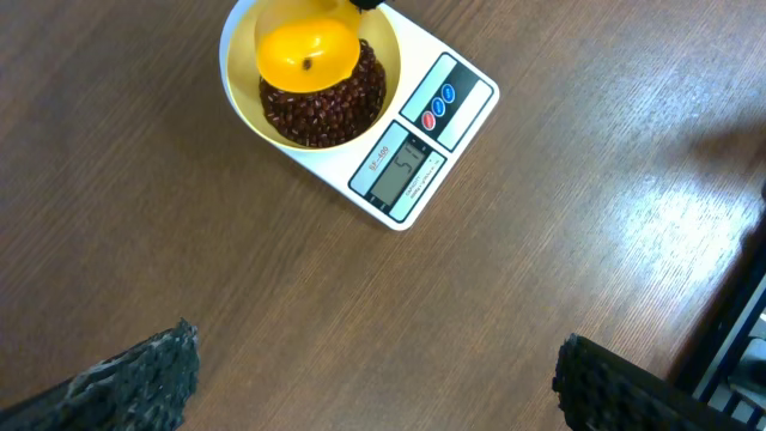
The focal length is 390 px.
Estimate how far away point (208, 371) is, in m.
0.320
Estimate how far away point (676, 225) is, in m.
0.337
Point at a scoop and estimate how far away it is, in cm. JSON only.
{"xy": [309, 53], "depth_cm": 22.6}
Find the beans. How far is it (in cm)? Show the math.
Location: (333, 108)
Edge pixels: (270, 123), (385, 78)
Span in pixels = √((385 - 270)² + (123 - 78)²) = 123 px
True span ≈ 9.5 cm
Distance = focal length × true span / span in pixels = 390 × 9.5 / 123 = 30.1 cm
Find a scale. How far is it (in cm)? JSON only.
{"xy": [418, 137], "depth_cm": 32.1}
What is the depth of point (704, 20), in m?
0.356
